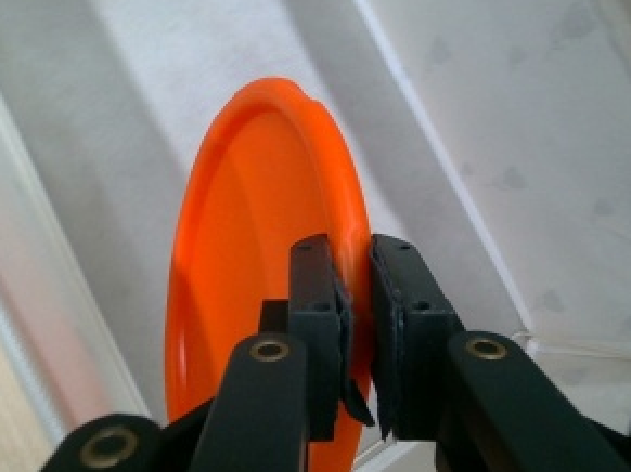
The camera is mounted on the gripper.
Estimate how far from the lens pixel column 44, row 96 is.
29.7 centimetres

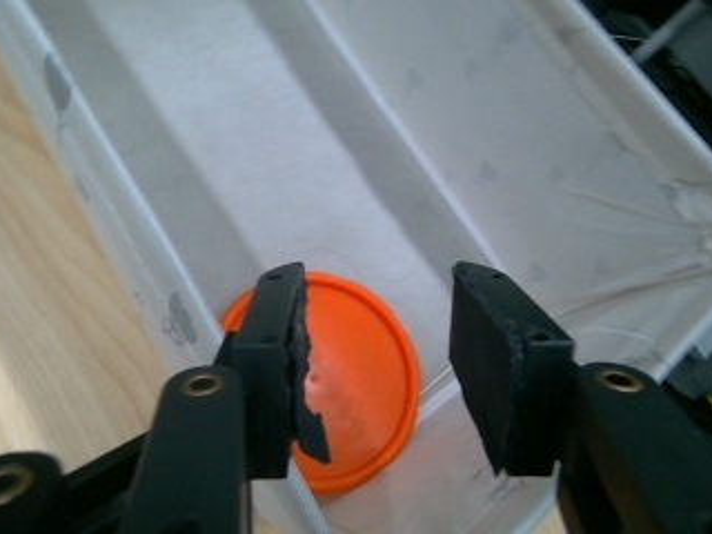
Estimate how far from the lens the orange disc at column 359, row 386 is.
34.0 centimetres

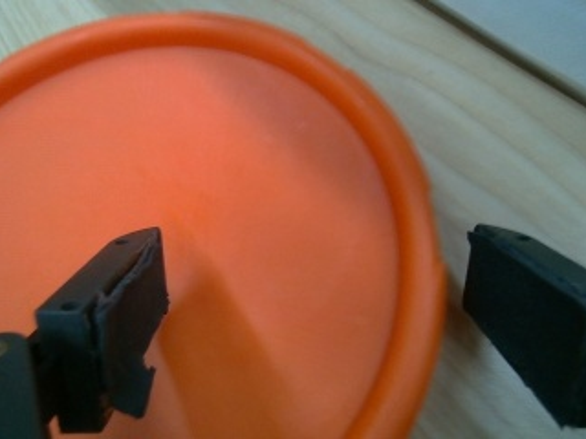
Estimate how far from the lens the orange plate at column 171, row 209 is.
11.7 centimetres

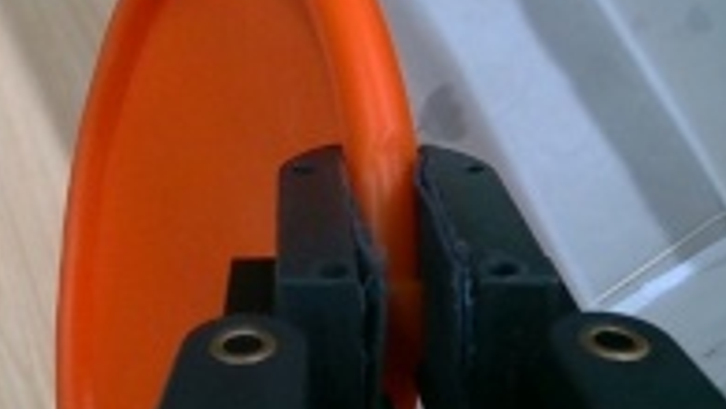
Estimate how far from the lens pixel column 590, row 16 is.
53.1 centimetres

